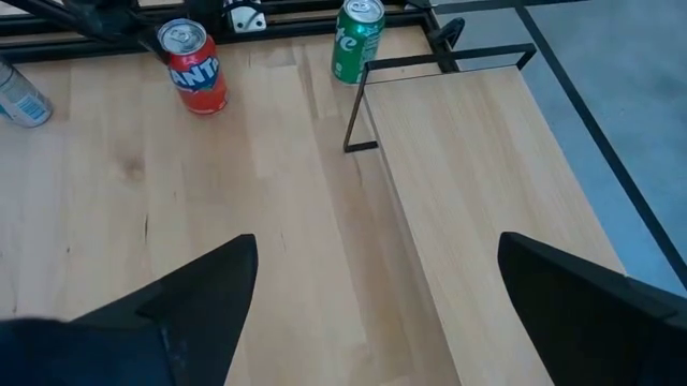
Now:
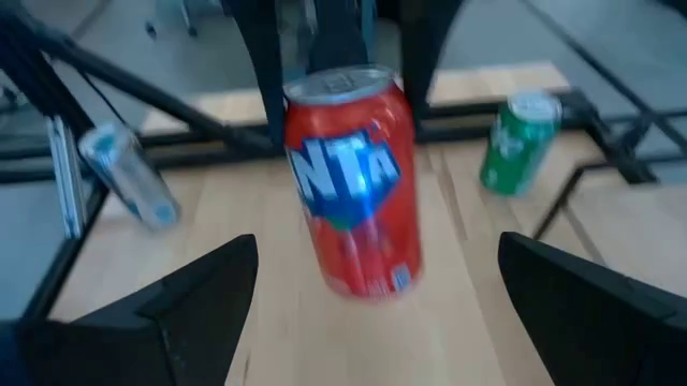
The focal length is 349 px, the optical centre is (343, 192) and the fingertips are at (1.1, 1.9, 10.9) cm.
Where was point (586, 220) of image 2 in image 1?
[373, 106]
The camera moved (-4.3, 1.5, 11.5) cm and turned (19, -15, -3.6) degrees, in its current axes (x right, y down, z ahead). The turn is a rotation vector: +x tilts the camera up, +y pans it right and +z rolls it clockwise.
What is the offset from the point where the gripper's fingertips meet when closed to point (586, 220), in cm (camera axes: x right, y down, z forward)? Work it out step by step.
In image 1: (373, 106)
Lens distortion: small
With the camera's turn undone = (373, 106) rotated by (-19, 15, 3.6) degrees = (470, 228)
Disparity in x = 470 − 586 = -116 px
Pixels from centre = 470 − 343 = 127 px
Depth = (focal length × move right − pixels from centre × move ahead) / disparity = (349 × (-4.3) − 127 × 11.5) / (-116) = (-1500.7 − 1460.5) / (-116) = -2961.2 / (-116) = 25.5 cm
Right of the camera ≈ 18.0 cm
Down from the camera ≈ 2.0 cm
Offset = (right, down, depth) − fingertips = (18.0, 2.0, 25.5) − (1.1, 1.9, 10.9) = (16.9, 0.1, 14.6) cm
If I closed now, would that point be between the fingertips? no
